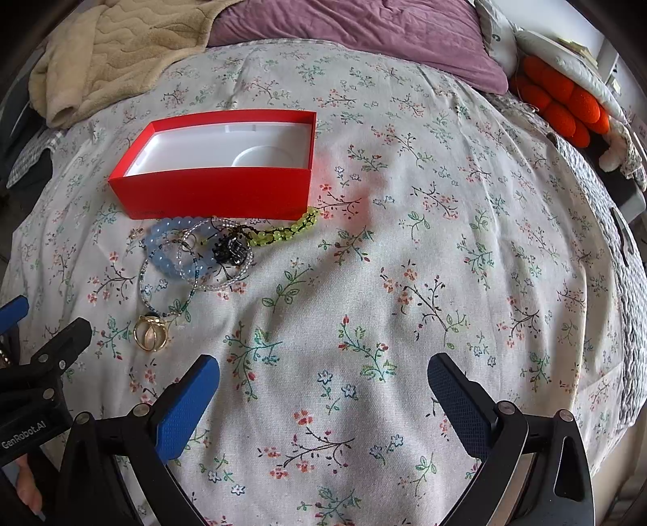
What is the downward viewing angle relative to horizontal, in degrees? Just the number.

61

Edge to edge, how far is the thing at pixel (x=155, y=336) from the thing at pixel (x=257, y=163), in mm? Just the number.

90

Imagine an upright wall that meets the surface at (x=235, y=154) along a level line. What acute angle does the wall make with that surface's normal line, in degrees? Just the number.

8

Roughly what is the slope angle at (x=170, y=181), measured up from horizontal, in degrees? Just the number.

89

